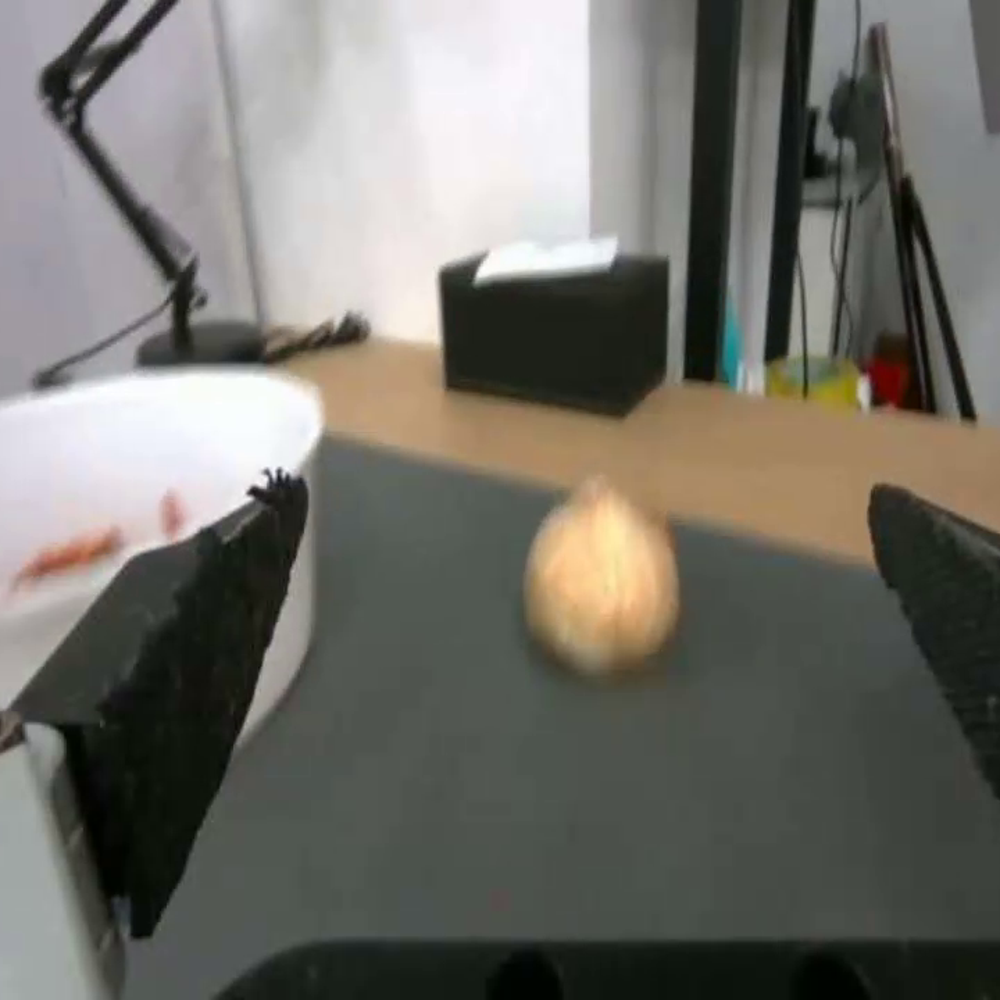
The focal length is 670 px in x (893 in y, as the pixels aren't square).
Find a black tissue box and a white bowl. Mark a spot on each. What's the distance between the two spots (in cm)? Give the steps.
Black tissue box: at (556, 331), depth ≈ 61.0 cm
White bowl: at (18, 559), depth ≈ 36.3 cm
Difference across the image ≈ 33.2 cm
Depth difference = 61.0 − 36.3 = 24.7 cm
Distance = √(difference across the image² + depth difference²) = √(33.2² + 24.7²) = 41.4 cm
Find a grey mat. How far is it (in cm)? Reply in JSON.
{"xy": [560, 818], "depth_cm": 26.5}
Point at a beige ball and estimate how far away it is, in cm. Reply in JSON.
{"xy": [602, 581], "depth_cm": 31.4}
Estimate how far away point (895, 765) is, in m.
0.278
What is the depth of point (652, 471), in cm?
51.5
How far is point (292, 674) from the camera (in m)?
0.333
